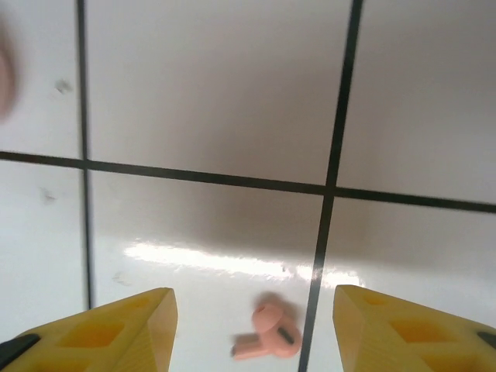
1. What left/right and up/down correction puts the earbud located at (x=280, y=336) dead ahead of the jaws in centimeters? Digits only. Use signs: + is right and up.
[1.1, -3.6]
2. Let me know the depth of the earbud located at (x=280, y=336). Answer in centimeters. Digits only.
12.3
